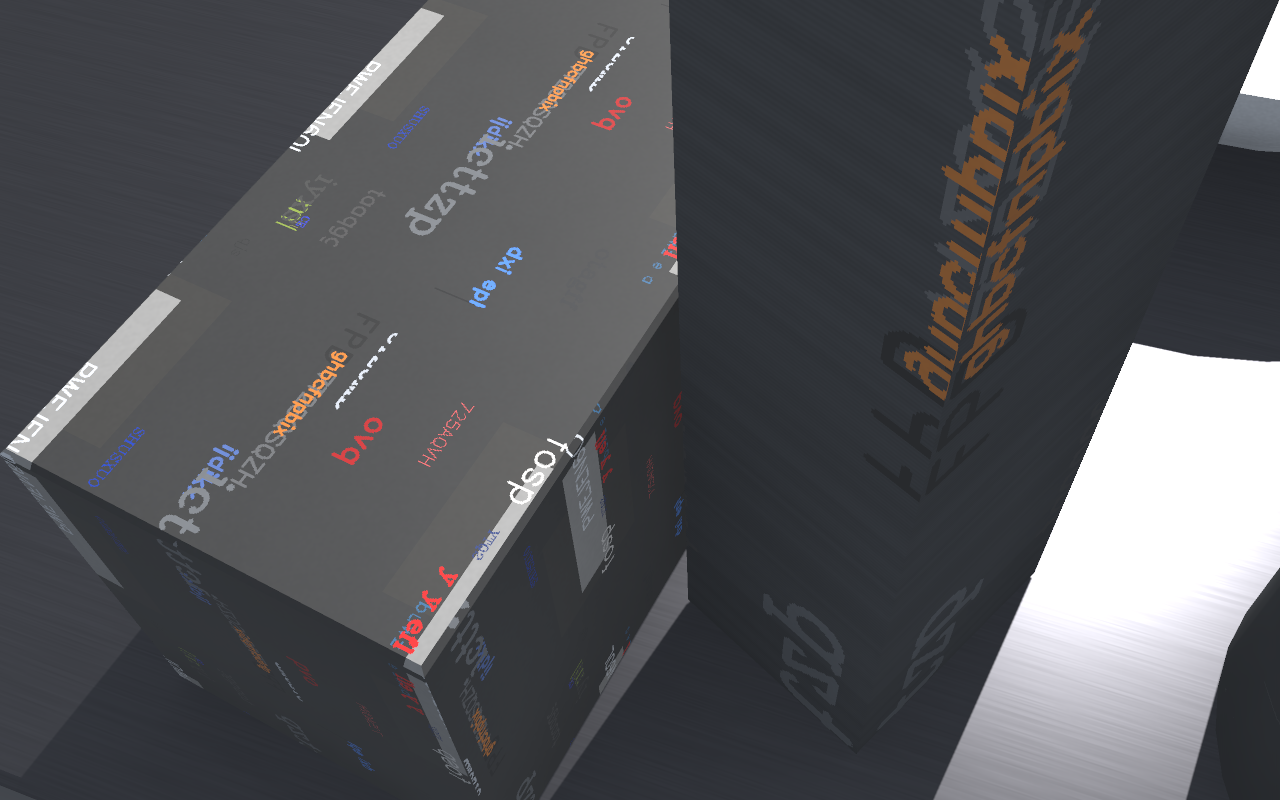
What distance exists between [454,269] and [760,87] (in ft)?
0.23

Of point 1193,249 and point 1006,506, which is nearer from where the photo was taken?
point 1006,506

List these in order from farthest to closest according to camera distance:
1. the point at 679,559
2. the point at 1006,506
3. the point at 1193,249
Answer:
the point at 1193,249 > the point at 679,559 > the point at 1006,506

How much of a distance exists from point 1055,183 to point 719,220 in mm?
39

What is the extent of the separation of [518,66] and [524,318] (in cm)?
4.9

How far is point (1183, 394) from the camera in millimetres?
251

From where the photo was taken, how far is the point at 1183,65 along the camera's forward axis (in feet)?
0.40

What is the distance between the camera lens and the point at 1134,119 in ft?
0.40

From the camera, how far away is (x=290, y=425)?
0.553 feet

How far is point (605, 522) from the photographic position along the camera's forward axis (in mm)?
188

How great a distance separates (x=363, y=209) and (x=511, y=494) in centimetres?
5.3

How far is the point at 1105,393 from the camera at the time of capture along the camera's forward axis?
183 millimetres

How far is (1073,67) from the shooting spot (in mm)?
103

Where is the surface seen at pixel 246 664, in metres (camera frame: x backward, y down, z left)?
(-0.192, 0.038, 0.056)

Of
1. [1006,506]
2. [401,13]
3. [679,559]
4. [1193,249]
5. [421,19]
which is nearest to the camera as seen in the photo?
[1006,506]

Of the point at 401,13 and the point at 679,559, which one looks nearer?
the point at 679,559

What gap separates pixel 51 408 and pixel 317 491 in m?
0.04

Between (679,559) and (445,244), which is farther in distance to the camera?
(679,559)

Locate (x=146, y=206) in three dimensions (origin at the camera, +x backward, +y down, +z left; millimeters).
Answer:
(-290, -42, 107)

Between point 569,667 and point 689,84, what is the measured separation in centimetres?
9.9

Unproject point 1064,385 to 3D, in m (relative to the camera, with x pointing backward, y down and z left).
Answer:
(-0.164, -0.002, -0.052)

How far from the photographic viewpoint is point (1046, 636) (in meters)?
0.22

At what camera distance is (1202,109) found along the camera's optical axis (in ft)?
0.44
